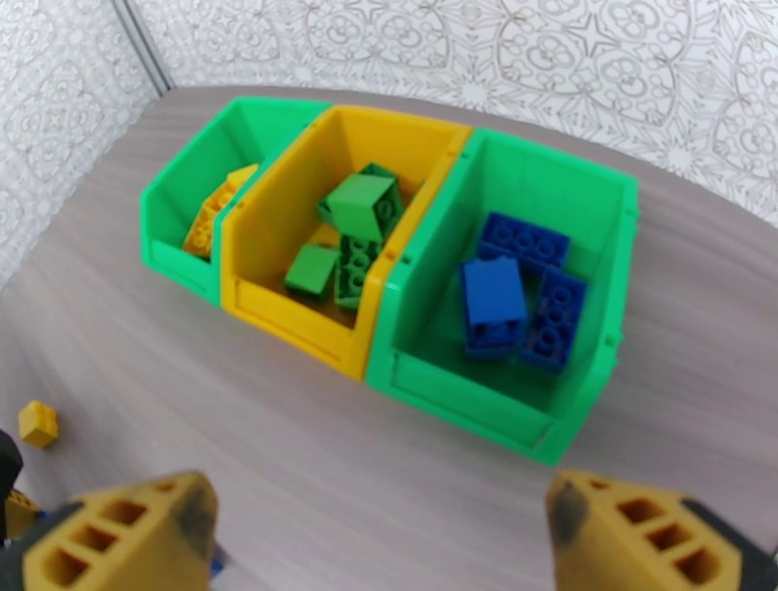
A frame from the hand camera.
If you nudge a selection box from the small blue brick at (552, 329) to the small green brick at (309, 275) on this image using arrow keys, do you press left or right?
Left
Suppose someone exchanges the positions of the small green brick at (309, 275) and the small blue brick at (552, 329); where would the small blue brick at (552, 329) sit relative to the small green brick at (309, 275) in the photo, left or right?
Left
